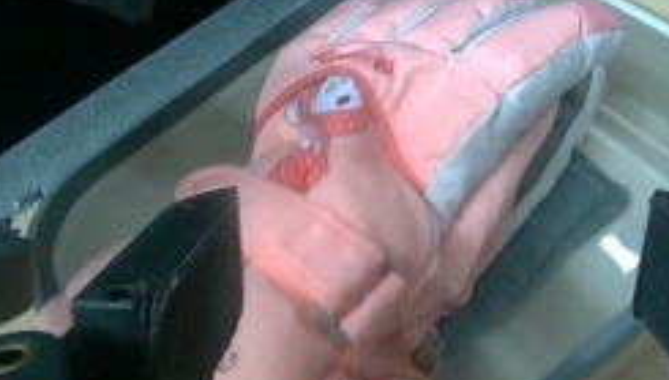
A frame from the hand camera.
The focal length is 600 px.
Operator: Estimate the extra distance from the camera to pixel 645,209 compared with the glove at 378,190.
Robot: 8.4 cm
Operator: In three-dimensional space, how far apart are the glove at 378,190 and pixel 645,209?
Robot: 14.8 cm
Operator: From where this photo was taken, how far away is pixel 552,233?
Robot: 25.5 cm
Operator: Along the viewing direction, how far away is pixel 318,250?
Robot: 14.8 cm
Operator: Please report the distance between the lens and pixel 143,198.
Robot: 27.9 cm
Operator: Which of pixel 126,263 or pixel 178,154 is the shorter distance from the camera?
Robot: pixel 126,263
Operator: For this image, determine the depth of pixel 558,69.
Robot: 18.2 cm
